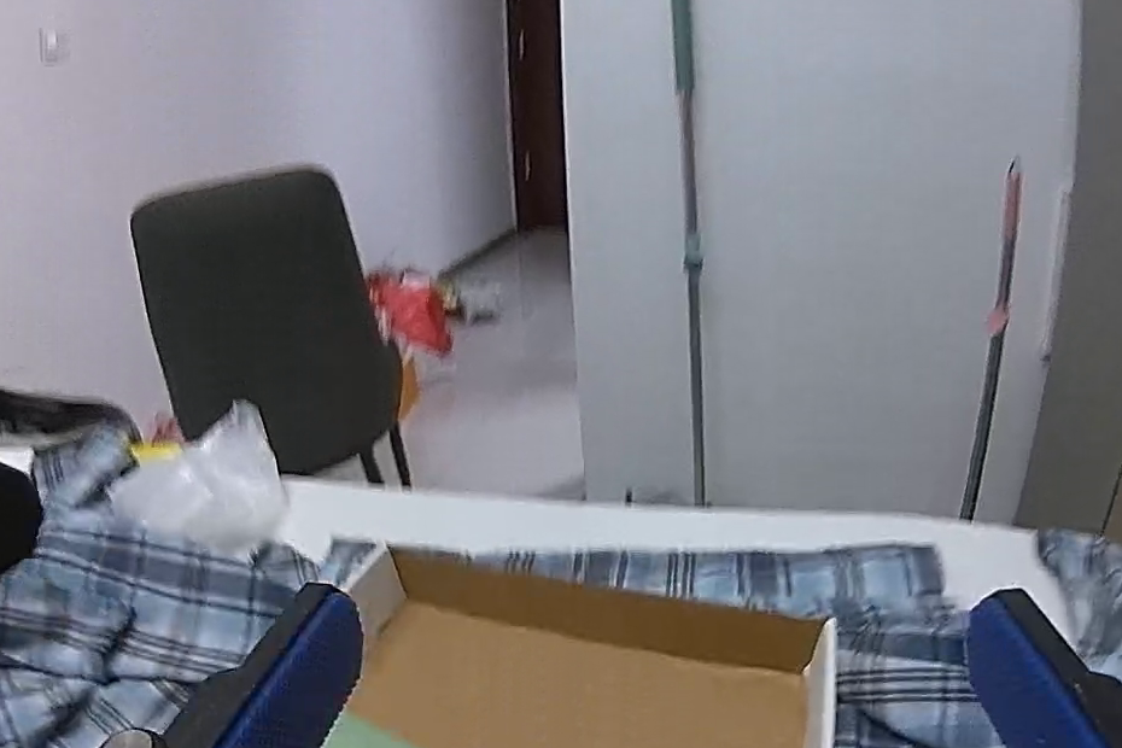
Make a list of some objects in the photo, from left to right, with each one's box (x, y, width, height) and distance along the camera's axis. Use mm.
white plastic bag: [109, 402, 177, 153]; 437 mm
dark gray chair: [132, 168, 279, 319]; 984 mm
red plastic bag: [368, 271, 84, 85]; 2383 mm

